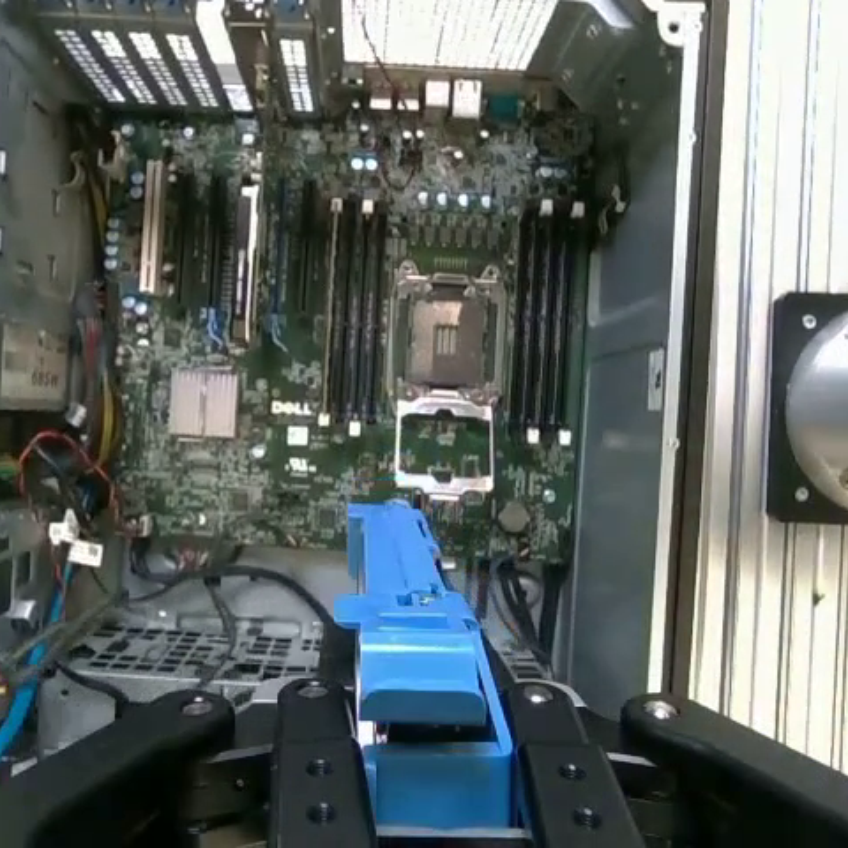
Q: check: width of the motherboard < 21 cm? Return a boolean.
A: false
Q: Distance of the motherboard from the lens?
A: 45.8 cm
